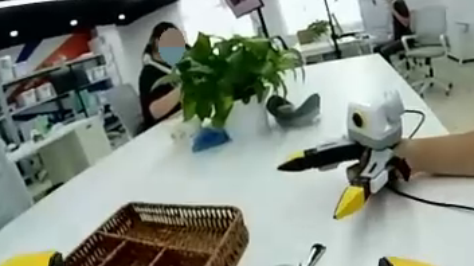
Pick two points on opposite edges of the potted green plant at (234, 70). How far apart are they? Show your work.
Physical span ≈ 25.0 cm
Edge pixels: (215, 126), (247, 37)
Span in pixels = √((247 - 215)² + (126 - 37)²) = 95 px
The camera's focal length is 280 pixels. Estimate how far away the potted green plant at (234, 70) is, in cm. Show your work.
Distance = focal length · physical span / span in pixels = 280 · 25.0 / 95 = 73.7 cm
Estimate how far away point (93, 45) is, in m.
5.024
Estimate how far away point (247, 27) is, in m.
4.923
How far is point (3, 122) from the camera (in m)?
3.419
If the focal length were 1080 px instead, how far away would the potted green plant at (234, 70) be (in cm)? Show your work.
Distance = focal length · physical span / span in pixels = 1080 · 25.0 / 95 = 284.2 cm
